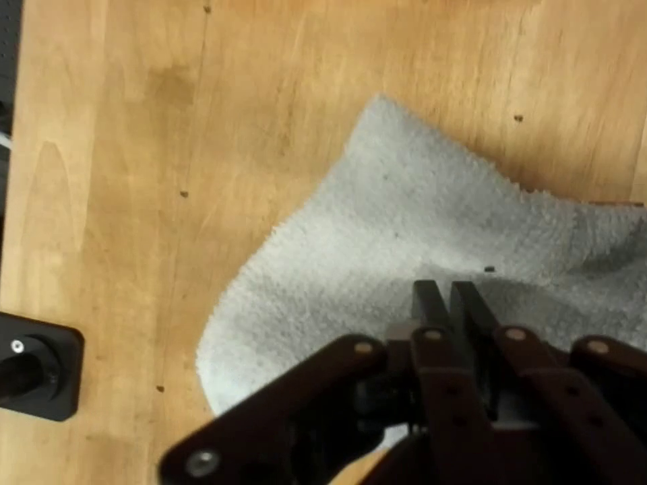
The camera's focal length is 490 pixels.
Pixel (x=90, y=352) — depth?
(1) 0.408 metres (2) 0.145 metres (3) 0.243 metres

1

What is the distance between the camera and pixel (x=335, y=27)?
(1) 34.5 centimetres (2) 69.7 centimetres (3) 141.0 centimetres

1

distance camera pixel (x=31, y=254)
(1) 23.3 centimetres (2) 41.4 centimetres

2

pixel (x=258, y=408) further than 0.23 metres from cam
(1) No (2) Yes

1

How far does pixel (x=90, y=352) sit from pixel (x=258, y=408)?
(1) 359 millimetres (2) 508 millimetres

1

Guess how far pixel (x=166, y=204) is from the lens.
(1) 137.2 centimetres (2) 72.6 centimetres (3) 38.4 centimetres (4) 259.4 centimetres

3

